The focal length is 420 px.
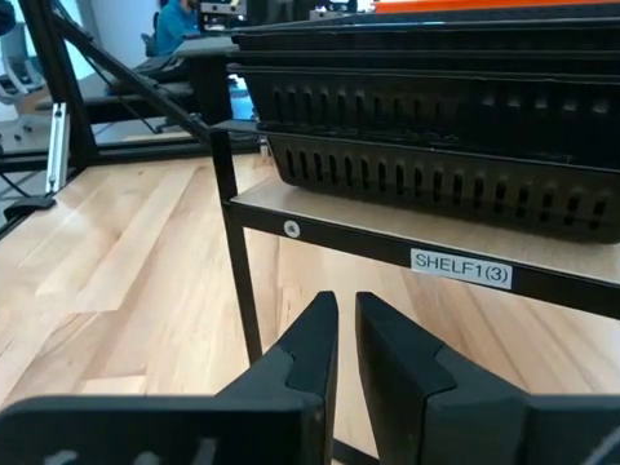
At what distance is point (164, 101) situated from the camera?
681 millimetres

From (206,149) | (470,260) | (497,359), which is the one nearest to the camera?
(470,260)

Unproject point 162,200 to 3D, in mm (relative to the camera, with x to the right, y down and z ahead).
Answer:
(-200, -43, 568)

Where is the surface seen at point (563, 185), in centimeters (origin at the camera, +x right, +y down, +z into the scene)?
(7.8, -1.5, 12.8)

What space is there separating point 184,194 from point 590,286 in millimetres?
530

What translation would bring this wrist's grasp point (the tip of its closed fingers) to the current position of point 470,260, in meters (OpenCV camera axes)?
(0.043, -0.010, 0.032)

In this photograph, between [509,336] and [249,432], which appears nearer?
[249,432]

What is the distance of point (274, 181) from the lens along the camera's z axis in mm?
200

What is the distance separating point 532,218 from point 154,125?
921 millimetres

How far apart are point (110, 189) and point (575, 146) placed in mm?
625

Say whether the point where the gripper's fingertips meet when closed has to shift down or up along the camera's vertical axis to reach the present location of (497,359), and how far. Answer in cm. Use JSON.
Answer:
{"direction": "down", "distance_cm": 6.9}

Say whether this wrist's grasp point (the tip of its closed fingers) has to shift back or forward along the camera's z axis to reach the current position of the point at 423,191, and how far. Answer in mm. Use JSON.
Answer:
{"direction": "forward", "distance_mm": 47}

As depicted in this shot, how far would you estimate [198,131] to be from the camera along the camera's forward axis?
0.703 metres

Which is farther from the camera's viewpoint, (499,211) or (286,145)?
(286,145)

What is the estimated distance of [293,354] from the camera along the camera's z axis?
7.0 centimetres

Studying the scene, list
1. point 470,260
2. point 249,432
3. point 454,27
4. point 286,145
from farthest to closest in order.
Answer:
1. point 286,145
2. point 470,260
3. point 454,27
4. point 249,432

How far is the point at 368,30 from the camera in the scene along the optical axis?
0.132 m

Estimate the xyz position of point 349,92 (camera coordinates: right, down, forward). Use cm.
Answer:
(1.4, -5.0, 14.9)

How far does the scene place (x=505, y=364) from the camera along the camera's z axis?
28.5 centimetres

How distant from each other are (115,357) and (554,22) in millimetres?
329

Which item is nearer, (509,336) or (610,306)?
(610,306)

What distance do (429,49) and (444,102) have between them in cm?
1.7

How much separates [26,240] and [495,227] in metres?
0.525

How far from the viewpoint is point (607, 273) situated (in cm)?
12.5

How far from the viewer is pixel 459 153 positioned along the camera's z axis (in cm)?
13.7

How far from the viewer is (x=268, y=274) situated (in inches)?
15.67

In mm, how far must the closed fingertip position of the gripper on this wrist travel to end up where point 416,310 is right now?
248
